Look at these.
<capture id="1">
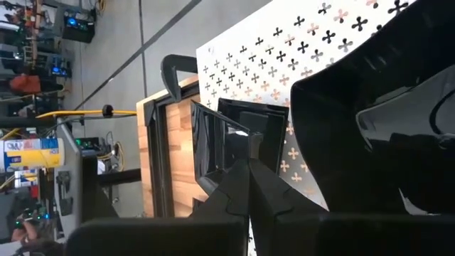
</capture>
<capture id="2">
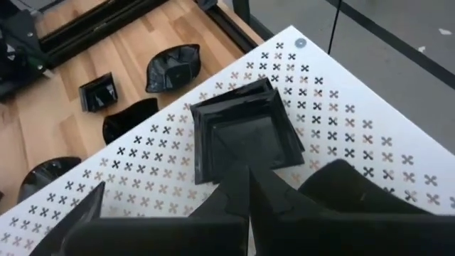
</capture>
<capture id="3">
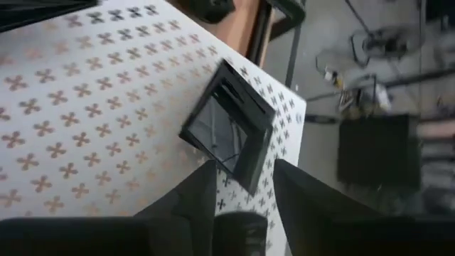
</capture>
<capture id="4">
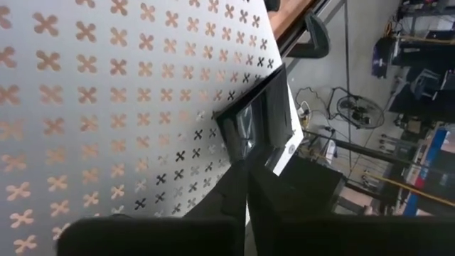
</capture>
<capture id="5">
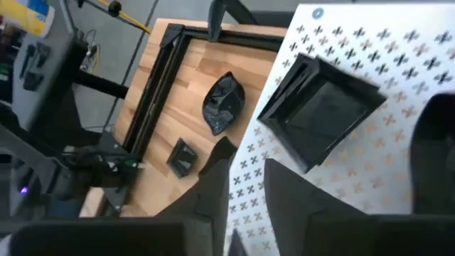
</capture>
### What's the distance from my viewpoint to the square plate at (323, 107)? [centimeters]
It's 16.0 centimetres away.

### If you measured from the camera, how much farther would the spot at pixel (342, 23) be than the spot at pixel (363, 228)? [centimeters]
Roughly 13.5 centimetres farther from the camera.

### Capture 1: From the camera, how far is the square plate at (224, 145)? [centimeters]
The camera is 13.1 centimetres from the square plate at (224, 145).

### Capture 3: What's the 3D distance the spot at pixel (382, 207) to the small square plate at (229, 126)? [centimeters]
They're about 290.5 centimetres apart.

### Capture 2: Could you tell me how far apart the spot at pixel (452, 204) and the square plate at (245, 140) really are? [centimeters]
Straight line: 12.5 centimetres.

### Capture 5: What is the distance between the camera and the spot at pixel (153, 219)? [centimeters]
Close to 3.5 centimetres.

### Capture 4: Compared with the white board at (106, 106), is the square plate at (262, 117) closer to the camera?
No

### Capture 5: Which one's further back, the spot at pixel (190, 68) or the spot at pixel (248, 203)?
The spot at pixel (190, 68).

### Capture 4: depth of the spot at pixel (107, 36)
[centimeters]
It's about 8.6 centimetres away.

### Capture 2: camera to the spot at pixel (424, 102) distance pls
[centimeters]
Its depth is about 110.9 centimetres.

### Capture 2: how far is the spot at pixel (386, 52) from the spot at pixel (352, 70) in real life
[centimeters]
I get 21.7 centimetres.

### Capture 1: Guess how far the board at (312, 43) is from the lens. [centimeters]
About 13.4 centimetres from the camera.

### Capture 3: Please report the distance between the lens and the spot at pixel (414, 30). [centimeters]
Its depth is about 235.4 centimetres.

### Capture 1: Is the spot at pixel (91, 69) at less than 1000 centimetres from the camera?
Yes

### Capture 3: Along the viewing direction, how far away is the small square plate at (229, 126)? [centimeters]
Depth: 15.5 centimetres.

